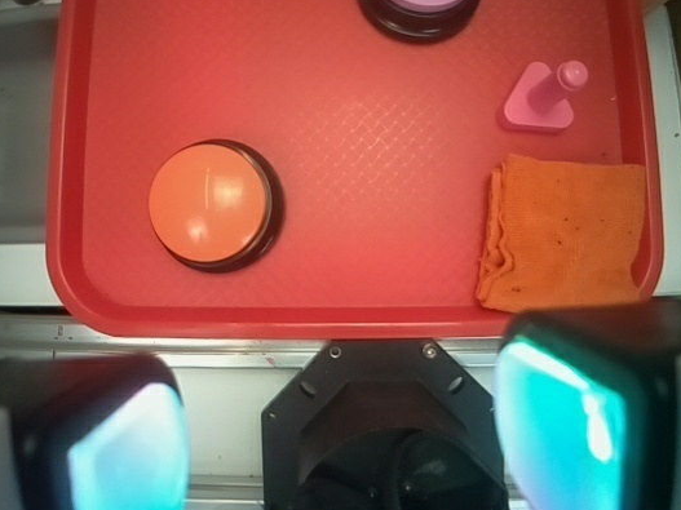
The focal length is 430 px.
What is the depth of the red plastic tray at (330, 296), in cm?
29.3
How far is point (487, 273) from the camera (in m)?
0.28
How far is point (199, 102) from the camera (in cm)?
29.0
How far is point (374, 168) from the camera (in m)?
0.29
